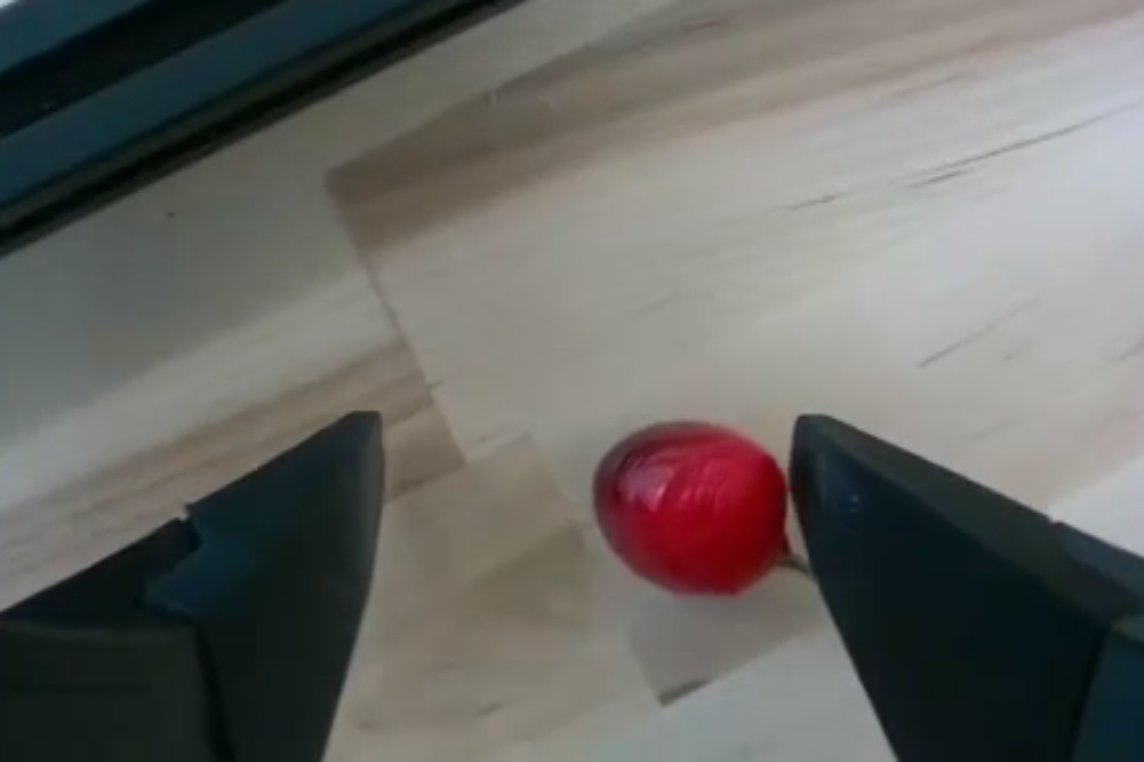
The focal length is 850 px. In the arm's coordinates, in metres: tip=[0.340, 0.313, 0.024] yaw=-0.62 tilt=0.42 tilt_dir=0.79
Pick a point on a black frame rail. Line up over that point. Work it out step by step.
Black frame rail: pixel (198, 63)
Going straight down, the gripper lands at: (588, 446)
Gap right in the picture ≈ -0.048 m
Gap up in the picture ≈ 0.046 m
Picture right, in the arm's axes = (cos(yaw), sin(yaw)) = (cos(-0.62), sin(-0.62)) = (0.814, -0.581)
Picture up, in the arm's axes = (-sin(yaw), cos(yaw)) = (0.581, 0.814)
Move = gap right × picture right + gap up × picture up = -0.048 × (0.814, -0.581) + 0.046 × (0.581, 0.814) = (-0.012, 0.065) m
Target = tip + move = (0.340, 0.313) + (-0.012, 0.065) = (0.328, 0.378) m
Distance to move = √((-0.012)² + 0.065²) = 0.066 m
Lined up already (within 0.02 m)? 0.066 ≥ 0.02, so no
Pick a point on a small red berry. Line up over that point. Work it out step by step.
Small red berry: pixel (690, 508)
Going straight down, the gripper lands at: (588, 446)
Gap right in the picture ≈ 0.009 m
Gap up in the picture ≈ -0.006 m
Picture right, in the arm's axes = (cos(yaw), sin(yaw)) = (cos(-0.62), sin(-0.62)) = (0.814, -0.581)
Picture up, in the arm's axes = (-sin(yaw), cos(yaw)) = (0.581, 0.814)
Move = gap right × picture right + gap up × picture up = 0.009 × (0.814, -0.581) + (-0.006) × (0.581, 0.814) = (0.004, -0.010) m
Target = tip + move = (0.340, 0.313) + (0.004, -0.010) = (0.344, 0.303) m
Distance to move = √(0.004² + (-0.010)²) = 0.011 m
Lined up already (within 0.02 m)? 0.011 < 0.02, so yes
